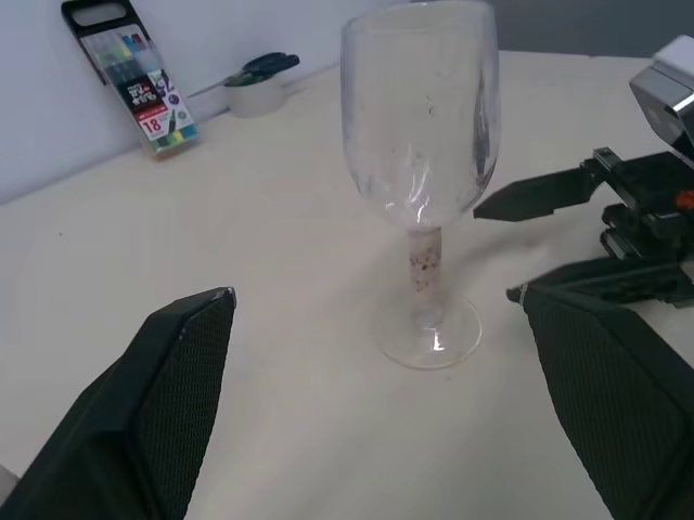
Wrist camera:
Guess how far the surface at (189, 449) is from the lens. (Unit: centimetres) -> I'd say 7.2 cm.
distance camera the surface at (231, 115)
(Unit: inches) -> Roughly 26.7 in from the viewpoint.
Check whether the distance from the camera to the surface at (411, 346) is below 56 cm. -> Yes
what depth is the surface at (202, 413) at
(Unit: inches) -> Depth: 3.1 in.
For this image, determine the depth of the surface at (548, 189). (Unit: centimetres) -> Somewhere near 27.6 cm.
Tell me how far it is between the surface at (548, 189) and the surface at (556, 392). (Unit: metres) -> Looks like 0.220 m.
